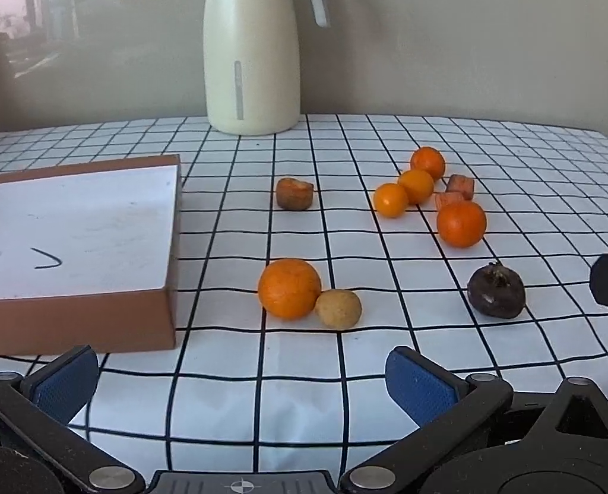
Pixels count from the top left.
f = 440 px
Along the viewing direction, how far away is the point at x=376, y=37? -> It's about 65.0 cm away.
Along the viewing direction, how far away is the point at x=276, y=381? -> It's about 24.1 cm away.
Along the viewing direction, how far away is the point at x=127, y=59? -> It's about 64.9 cm away.
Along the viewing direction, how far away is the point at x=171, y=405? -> It's about 22.3 cm away.
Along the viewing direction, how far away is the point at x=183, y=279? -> It's about 31.8 cm away.
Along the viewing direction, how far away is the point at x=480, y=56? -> It's about 66.5 cm away.
